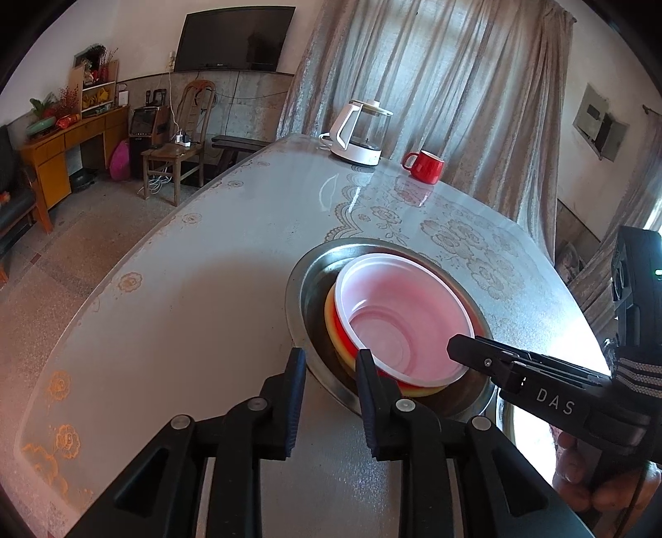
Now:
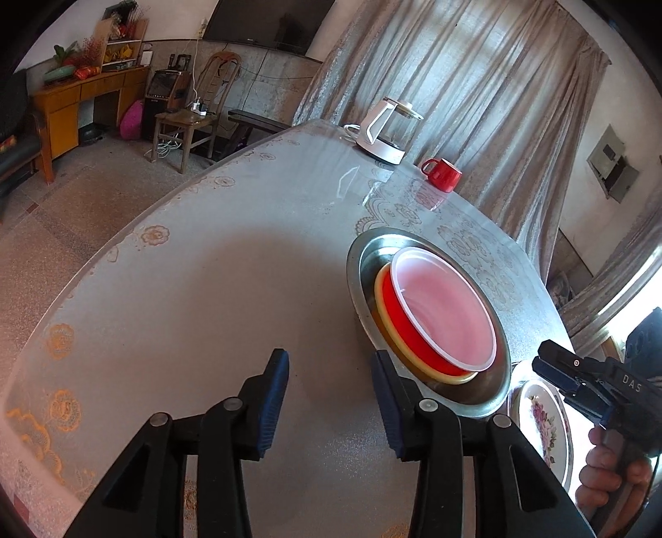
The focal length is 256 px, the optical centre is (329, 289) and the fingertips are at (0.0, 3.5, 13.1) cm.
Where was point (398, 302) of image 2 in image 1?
[340, 322]
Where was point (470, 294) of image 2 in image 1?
[444, 291]
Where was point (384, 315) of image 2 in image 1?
[333, 336]
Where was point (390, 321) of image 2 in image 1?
[340, 341]
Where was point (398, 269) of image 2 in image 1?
[350, 281]
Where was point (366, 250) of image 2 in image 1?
[312, 269]
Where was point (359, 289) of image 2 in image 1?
[299, 314]
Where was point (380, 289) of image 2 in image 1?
[329, 308]
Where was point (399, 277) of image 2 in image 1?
[354, 289]
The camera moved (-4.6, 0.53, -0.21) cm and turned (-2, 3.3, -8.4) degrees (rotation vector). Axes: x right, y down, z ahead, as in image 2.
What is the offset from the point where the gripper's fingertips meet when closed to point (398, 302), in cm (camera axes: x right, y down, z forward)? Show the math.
In image 1: (340, 322)
Lens distortion: small
Corrected for the turn = (340, 322) rotated by (2, -3.3, 8.4) degrees = (321, 313)
Shift in x = 321 - 398 = -77 px
Pixels from centre = 321 - 329 = -8 px
Depth = (focal length * move right - pixels from centre * move ahead) / shift = (256 * (-4.6) - (-8) * (-0.21)) / (-77) = (-1177.6 - 1.68) / (-77) = -1179.28 / (-77) = 15.3 cm
Right of the camera: about 4.3 cm
Down from the camera: about 0.8 cm
Offset = (right, down, depth) - fingertips = (4.3, 0.8, 15.3) - (0.0, 3.5, 13.1) = (4.3, -2.7, 2.2) cm
Would the fingertips close on that exact spot? no
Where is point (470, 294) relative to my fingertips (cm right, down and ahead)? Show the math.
In image 1: (444, 291)
Lens distortion: too large to triangulate
Depth by eye: about 21.1 cm
Right of the camera: about 13.1 cm
Down from the camera: about 0.4 cm
Offset = (right, down, depth) - fingertips = (13.1, 0.4, 21.1) - (0.0, 3.5, 13.1) = (13.1, -3.1, 8.0) cm
Would the fingertips close on that exact spot? no
